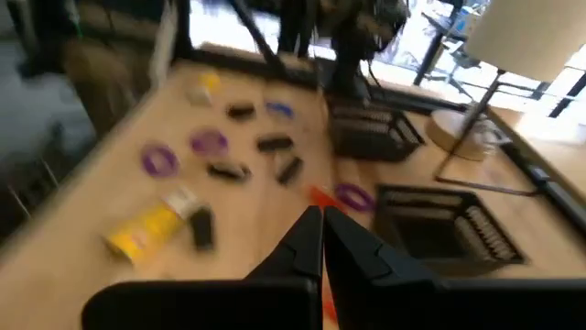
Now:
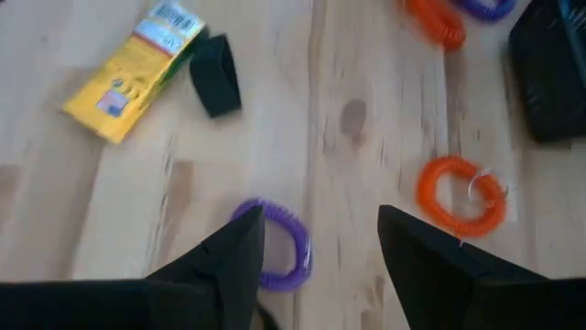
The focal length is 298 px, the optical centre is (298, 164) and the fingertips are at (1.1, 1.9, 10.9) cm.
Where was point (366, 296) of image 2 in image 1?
out of view
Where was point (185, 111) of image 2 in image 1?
[181, 248]
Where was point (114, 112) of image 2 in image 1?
[141, 246]
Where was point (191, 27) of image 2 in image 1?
[193, 201]
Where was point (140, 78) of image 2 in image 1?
[160, 227]
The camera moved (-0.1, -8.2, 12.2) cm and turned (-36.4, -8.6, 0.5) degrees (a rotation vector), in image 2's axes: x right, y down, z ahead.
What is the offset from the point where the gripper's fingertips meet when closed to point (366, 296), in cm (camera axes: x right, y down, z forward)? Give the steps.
In image 1: out of view, so can't triangulate
Depth ≈ 17.2 cm
Right of the camera = (x - centre x) × depth / focal length = (366 - 298) × 17.2 / 298 = 3.9 cm
Down from the camera = (y - centre y) × depth / focal length = (296 - 164) × 17.2 / 298 = 7.6 cm
From the fingertips = (right, down, depth) - fingertips = (3.9, 7.6, 17.2) - (1.1, 1.9, 10.9) = (2.8, 5.7, 6.3) cm
Would the fingertips close on that exact spot? no
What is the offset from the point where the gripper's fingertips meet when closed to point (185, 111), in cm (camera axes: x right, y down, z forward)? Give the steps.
In image 1: (181, 248)
Lens distortion: small
Corrected for the turn = (181, 248) rotated by (36.4, 8.6, -0.5) degrees = (229, 53)
Shift in y = 53 - 111 = -58 px
Pixels from centre = 53 - 164 = -111 px
Depth = (focal length × move down - pixels from centre × move ahead) / shift = (298 × (-8.2) - (-111) × 12.2) / (-58) = (-2443.6 - (-1354.2)) / (-58) = -1089.4 / (-58) = 18.8 cm
Right of the camera = (x - centre x) × depth / focal length = (185 - 298) × 18.8 / 298 = -7.1 cm
Down from the camera = (y - centre y) × depth / focal length = (111 - 164) × 18.8 / 298 = -3.3 cm
From the fingertips = (right, down, depth) - fingertips = (-7.1, -3.3, 18.8) - (1.1, 1.9, 10.9) = (-8.2, -5.2, 7.9) cm
Would the fingertips close on that exact spot? no
